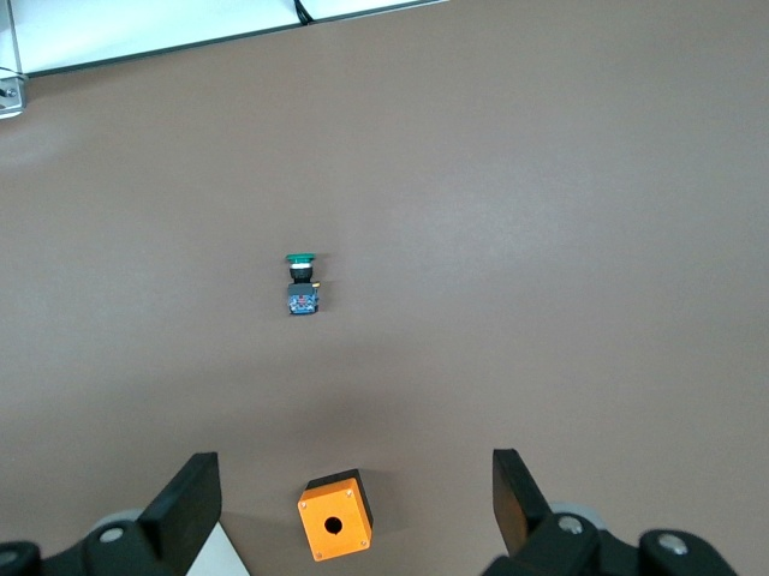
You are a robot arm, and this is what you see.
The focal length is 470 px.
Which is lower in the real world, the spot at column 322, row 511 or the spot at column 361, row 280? the spot at column 361, row 280
